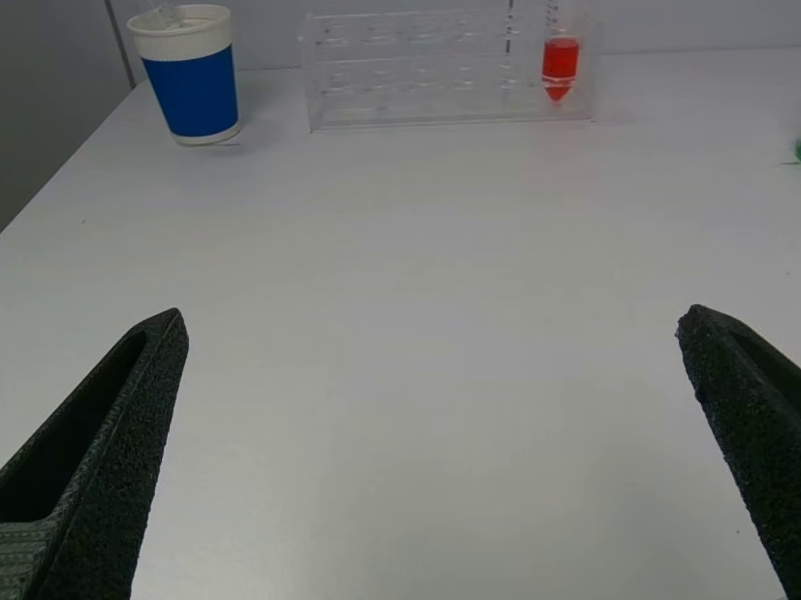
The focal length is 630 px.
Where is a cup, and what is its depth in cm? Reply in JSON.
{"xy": [183, 32], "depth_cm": 46.2}
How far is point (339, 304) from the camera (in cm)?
34.8
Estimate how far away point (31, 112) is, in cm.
76.9
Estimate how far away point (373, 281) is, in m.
0.362
